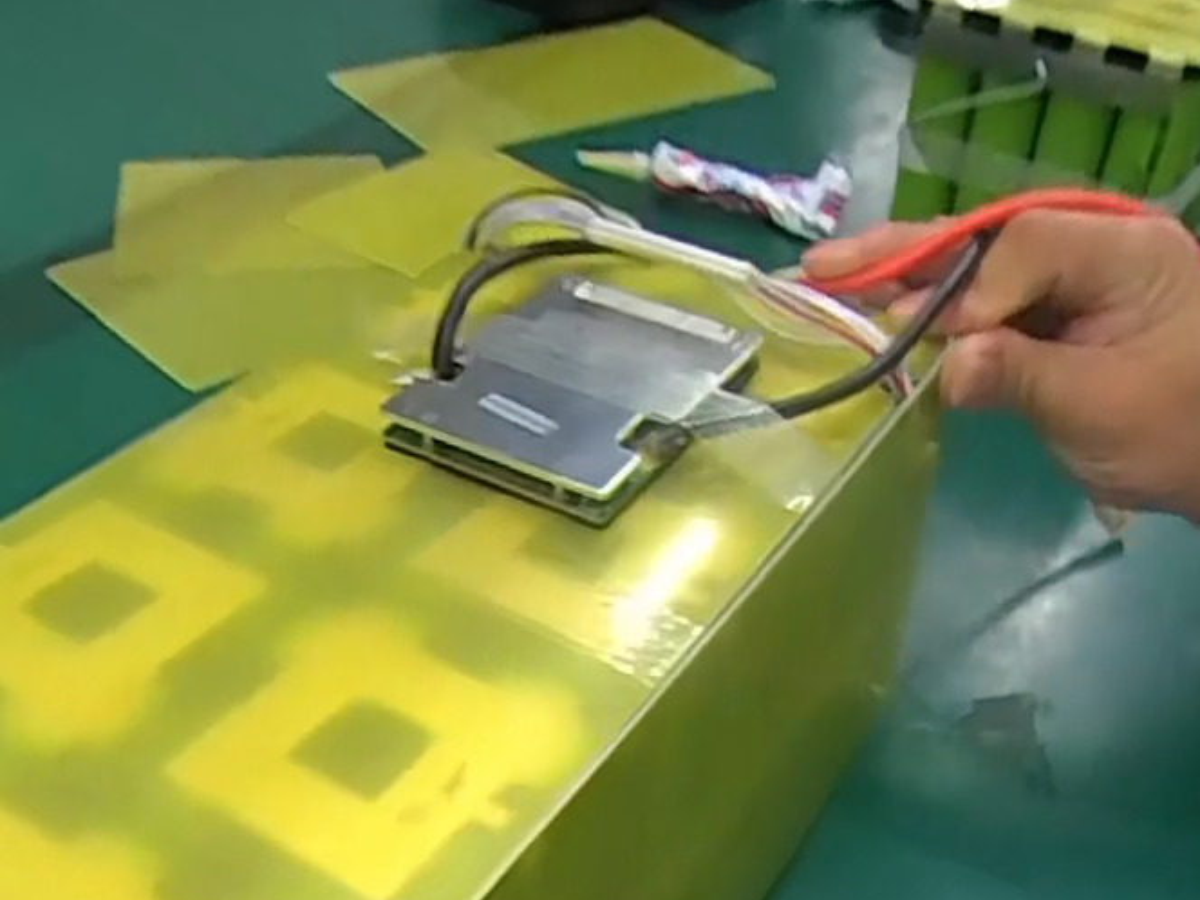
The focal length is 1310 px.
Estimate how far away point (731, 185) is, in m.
0.747
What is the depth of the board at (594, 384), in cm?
32.0
